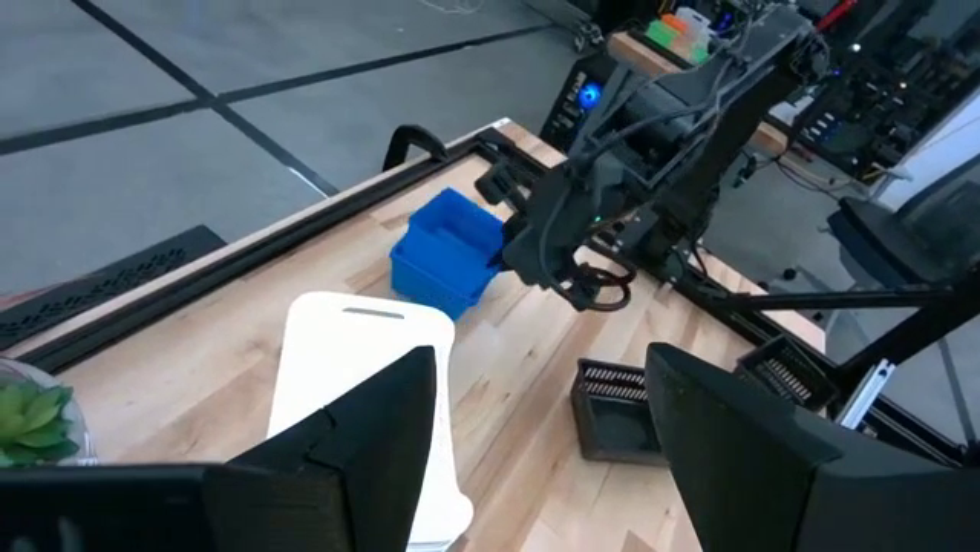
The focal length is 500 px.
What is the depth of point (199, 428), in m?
0.423
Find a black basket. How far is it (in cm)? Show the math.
Position in the image: (614, 420)
Opposite edges: (605, 363), (624, 460)
Span in the image = √((624 - 605)² + (460 - 363)²) = 99 px
Real span ≈ 11.0 cm
Depth = focal length × real span / span in the image = 500 × 11.0 / 99 = 55.6 cm
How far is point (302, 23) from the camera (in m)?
2.777
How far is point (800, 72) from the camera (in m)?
0.509
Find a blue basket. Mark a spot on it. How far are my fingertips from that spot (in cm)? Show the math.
Where the fingertips would meet: at (541, 367), depth ≈ 11.0 cm
Blue basket: at (450, 243), depth ≈ 67.6 cm
Ahead = object depth - fingertip depth = 67.6 - 11.0 = 56.6 cm
Right of the fingertips ≈ -7.0 cm
Down from the fingertips ≈ -7.1 cm
Total distance = √(ahead² + right² + down²) = √(56.6² + (-7.0)² + (-7.1)²) = 57.5 cm
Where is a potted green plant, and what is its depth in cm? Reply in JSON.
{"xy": [42, 423], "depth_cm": 27.1}
